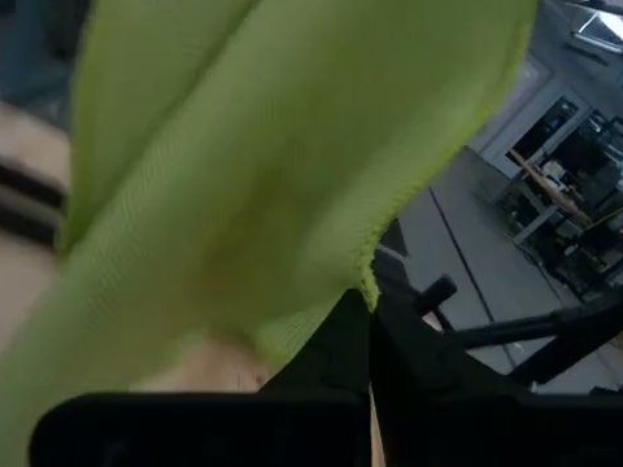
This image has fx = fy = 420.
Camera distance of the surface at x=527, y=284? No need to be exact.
165 in

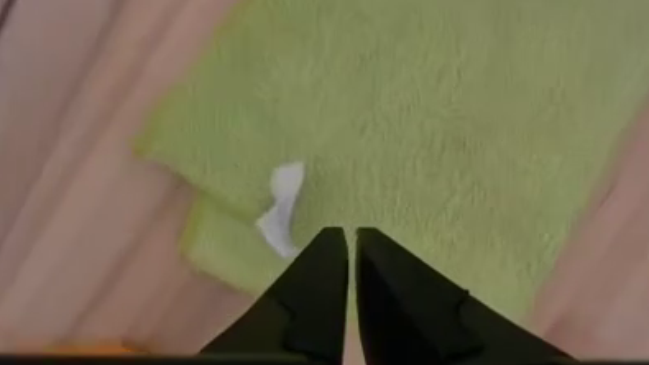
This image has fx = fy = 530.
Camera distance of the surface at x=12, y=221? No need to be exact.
8 in

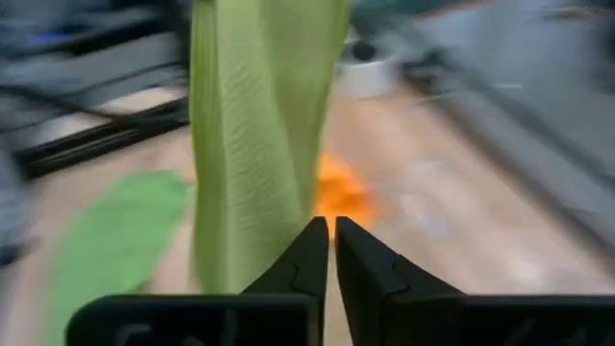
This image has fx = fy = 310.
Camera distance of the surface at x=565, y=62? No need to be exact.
23 in

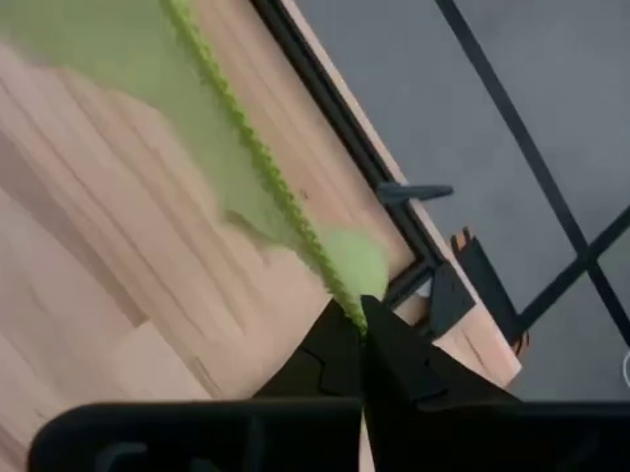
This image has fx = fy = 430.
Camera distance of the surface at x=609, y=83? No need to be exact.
71 in

